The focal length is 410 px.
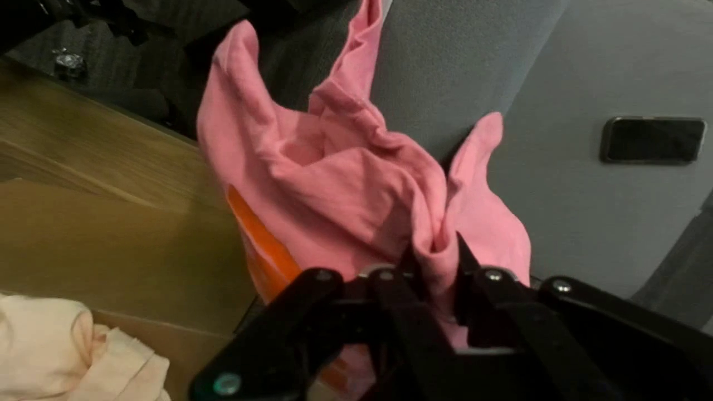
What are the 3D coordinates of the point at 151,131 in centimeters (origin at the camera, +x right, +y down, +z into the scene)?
(-29.2, -10.0, 57.7)

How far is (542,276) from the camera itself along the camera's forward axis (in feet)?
2.518

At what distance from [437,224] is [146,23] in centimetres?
57.5

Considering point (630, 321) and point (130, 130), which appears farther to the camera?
point (130, 130)

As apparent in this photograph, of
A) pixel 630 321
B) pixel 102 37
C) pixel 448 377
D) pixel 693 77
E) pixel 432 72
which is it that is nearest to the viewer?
pixel 448 377

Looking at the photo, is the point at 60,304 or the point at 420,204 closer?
the point at 420,204

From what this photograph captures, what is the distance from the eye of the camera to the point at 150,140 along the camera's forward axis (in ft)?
1.903

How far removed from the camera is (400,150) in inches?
6.10

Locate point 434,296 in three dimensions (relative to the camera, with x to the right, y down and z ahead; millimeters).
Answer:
(22, 27, 117)

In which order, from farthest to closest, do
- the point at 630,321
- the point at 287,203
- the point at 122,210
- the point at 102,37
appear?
the point at 102,37 > the point at 122,210 > the point at 287,203 > the point at 630,321

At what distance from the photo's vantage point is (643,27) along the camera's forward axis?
0.648m

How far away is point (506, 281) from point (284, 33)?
48.66 inches

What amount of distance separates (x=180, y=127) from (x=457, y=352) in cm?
137.1

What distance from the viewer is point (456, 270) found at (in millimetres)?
140

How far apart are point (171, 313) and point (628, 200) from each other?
0.743 m

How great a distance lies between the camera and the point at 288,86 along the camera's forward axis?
1.254 metres

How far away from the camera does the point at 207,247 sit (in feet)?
1.718

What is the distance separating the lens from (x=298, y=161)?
6.70 inches

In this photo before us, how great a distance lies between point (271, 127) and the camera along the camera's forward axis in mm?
171

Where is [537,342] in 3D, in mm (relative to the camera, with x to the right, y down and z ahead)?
(40, 31, 90)

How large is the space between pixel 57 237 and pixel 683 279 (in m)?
1.669

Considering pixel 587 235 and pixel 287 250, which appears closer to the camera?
pixel 287 250

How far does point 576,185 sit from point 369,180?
2.240 feet
